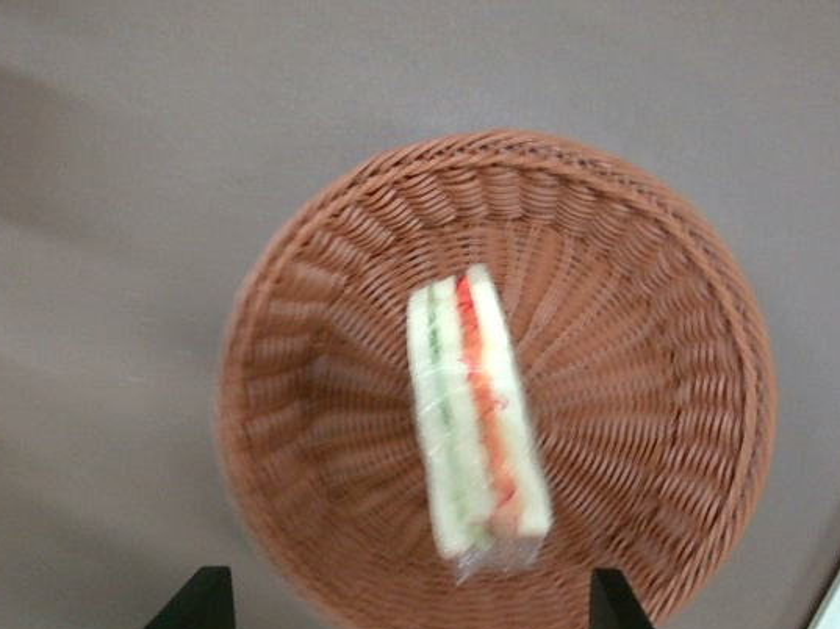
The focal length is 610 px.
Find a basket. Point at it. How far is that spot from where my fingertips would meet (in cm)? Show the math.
Where the fingertips would meet: at (416, 578), depth ≈ 16.3 cm
Basket: at (642, 351), depth ≈ 35.4 cm
Forward = object depth − fingertip depth = 35.4 − 16.3 = 19.1 cm
Right of the fingertips ≈ 11.8 cm
Down from the fingertips ≈ -7.1 cm
Straight-line distance = √(forward² + right² + down²) = √(19.1² + 11.8² + (-7.1)²) = 23.5 cm
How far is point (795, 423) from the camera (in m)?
0.369
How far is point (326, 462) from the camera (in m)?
0.374
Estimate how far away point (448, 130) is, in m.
0.346
